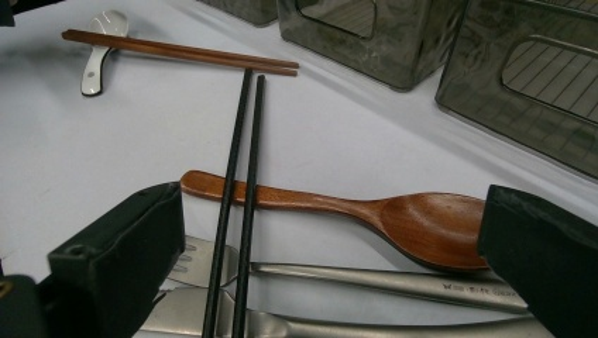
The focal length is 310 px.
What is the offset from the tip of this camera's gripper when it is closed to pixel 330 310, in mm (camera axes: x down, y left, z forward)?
(55, -5, 21)

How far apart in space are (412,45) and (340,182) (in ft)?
0.351

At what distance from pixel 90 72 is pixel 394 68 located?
0.860 feet

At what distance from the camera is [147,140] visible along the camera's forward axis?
0.223m

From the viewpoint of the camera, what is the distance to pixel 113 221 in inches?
2.43

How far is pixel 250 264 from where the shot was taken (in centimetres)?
14.8

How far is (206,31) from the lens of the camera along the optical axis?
334 millimetres

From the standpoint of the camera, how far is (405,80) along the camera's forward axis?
8.80 inches

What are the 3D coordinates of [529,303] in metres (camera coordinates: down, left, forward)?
(0.032, -0.056, 0.073)

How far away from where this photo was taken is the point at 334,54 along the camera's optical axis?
259 mm

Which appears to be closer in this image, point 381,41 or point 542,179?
point 542,179

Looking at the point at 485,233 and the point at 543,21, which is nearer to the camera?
the point at 485,233

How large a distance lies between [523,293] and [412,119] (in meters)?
0.152

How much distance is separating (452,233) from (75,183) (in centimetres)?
22.7

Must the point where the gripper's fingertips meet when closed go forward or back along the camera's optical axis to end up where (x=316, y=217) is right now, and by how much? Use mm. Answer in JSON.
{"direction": "forward", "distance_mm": 53}

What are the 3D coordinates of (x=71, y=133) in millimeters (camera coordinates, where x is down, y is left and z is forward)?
(-28, 178, 238)

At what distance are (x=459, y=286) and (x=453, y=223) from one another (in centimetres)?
2.8

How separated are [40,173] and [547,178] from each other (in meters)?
0.321

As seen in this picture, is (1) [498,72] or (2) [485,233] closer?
(2) [485,233]

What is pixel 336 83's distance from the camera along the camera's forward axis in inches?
9.67

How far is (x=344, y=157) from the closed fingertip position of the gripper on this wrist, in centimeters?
8.5

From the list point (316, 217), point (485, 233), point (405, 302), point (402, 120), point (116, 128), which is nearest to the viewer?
point (485, 233)

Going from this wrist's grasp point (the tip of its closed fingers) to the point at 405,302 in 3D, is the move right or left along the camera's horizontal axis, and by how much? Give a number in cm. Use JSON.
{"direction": "right", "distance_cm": 3.8}

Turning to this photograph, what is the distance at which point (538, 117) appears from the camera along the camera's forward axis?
0.169 meters

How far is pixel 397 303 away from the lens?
0.133 metres

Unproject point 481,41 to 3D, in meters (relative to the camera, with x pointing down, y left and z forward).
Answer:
(-0.071, -0.102, 0.169)

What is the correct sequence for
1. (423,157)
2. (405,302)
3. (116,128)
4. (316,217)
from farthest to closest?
(116,128), (423,157), (316,217), (405,302)
